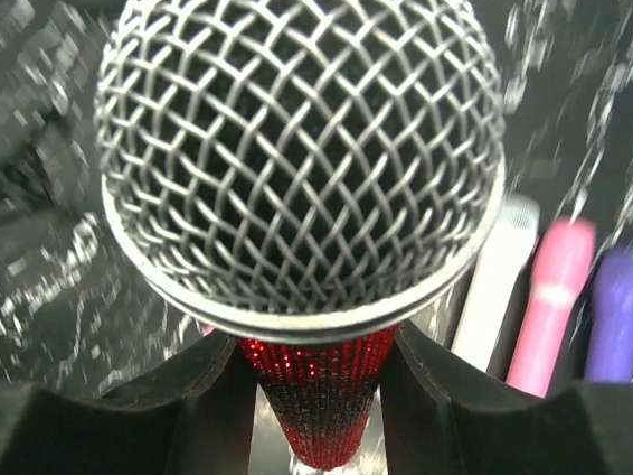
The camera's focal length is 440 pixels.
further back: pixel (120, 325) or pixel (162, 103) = pixel (120, 325)
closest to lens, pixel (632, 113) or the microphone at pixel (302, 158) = the microphone at pixel (302, 158)
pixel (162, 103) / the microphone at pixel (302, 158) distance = 1.8 centimetres
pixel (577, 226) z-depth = 37.7 centimetres
